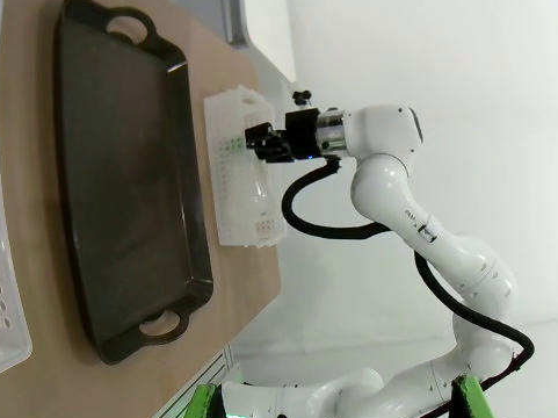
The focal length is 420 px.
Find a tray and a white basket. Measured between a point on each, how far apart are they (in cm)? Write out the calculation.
Tray: at (129, 175), depth: about 47.1 cm
White basket: at (247, 191), depth: about 71.0 cm
Gap across the image: about 10.9 cm
Depth gap = 71.0 - 47.1 = 23.9 cm
Total distance = sqrt(gap across the image^2 + depth gap^2) = sqrt(10.9^2 + 23.9^2) = 26.3 cm
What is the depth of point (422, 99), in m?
1.512
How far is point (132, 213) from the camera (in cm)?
47.7
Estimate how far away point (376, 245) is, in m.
1.684
